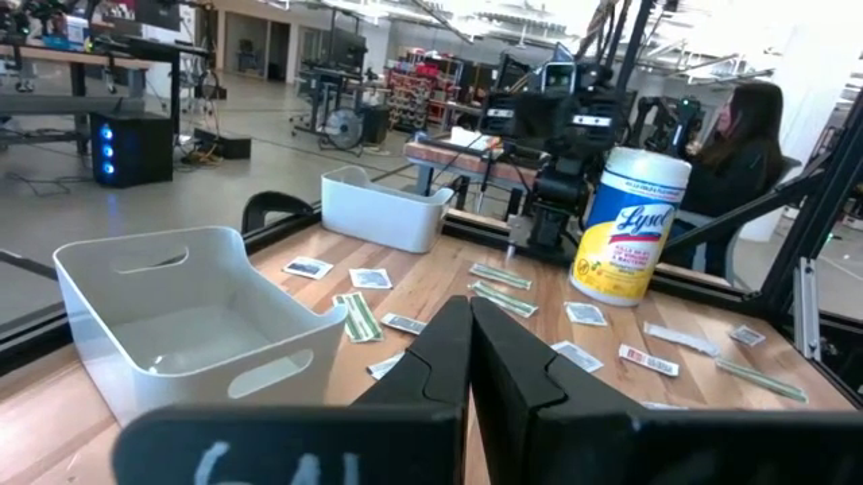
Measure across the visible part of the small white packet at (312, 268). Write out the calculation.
True span ≈ 5.0 cm
Edges: (289, 263), (327, 272)
Apparent span = √((327 - 289)² + (272 - 263)²) = 39 px
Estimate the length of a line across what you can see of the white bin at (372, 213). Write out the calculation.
True span ≈ 18.9 cm
Edges: (322, 195), (442, 223)
Apparent span = √((442 - 322)² + (223 - 195)²) = 123 px
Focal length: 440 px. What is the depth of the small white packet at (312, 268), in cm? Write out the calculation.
Distance from the camera = focal length × true span / apparent span = 440 × 5.0 / 39 = 56.4 cm
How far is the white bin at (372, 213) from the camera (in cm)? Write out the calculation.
Distance from the camera = focal length × true span / apparent span = 440 × 18.9 / 123 = 67.6 cm
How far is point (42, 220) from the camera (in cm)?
236.5
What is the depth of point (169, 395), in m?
0.230
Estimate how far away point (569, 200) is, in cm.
69.8
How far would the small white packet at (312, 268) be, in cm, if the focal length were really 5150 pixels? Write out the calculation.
Distance from the camera = focal length × true span / apparent span = 5150 × 5.0 / 39 = 660.3 cm
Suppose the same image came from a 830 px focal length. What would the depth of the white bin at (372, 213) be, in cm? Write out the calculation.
Distance from the camera = focal length × true span / apparent span = 830 × 18.9 / 123 = 127.5 cm
